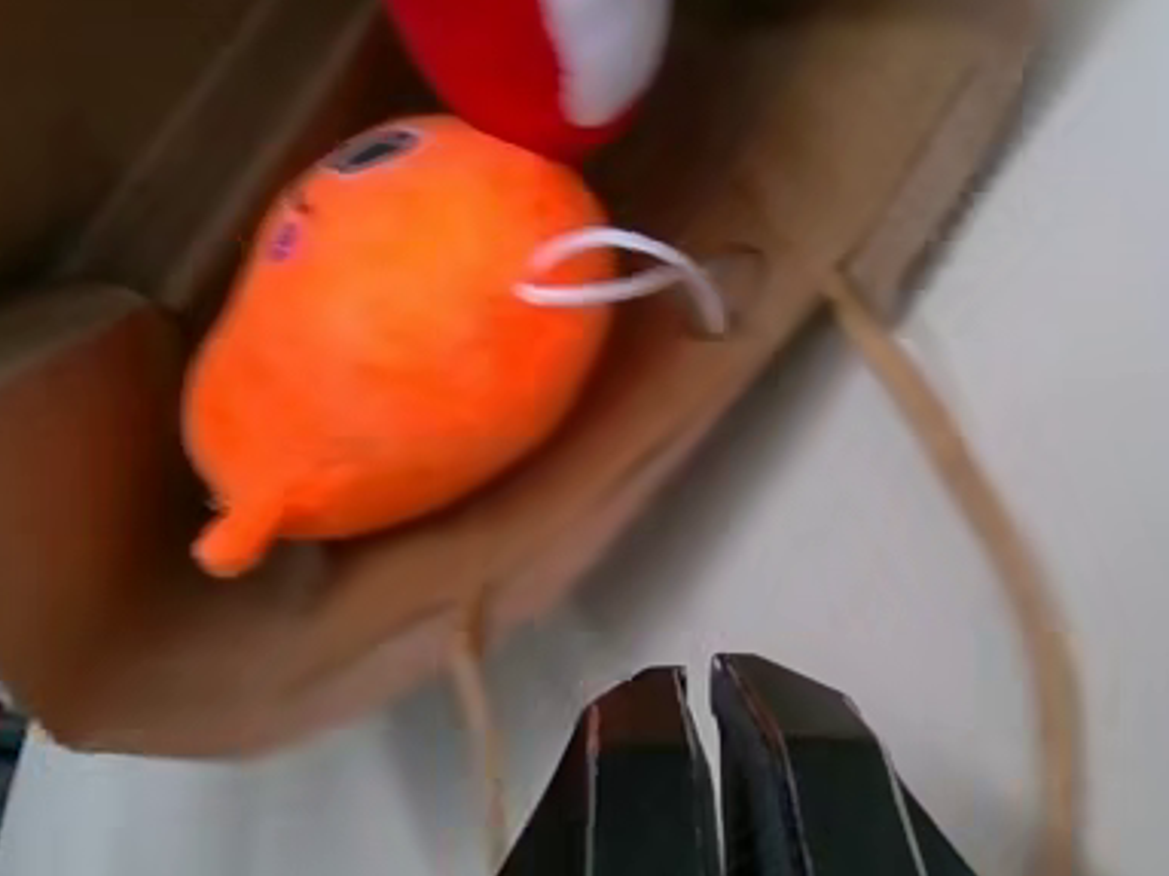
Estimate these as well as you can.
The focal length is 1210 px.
Question: check: width of the orange fish plush toy < 0.04 meters?
Answer: No.

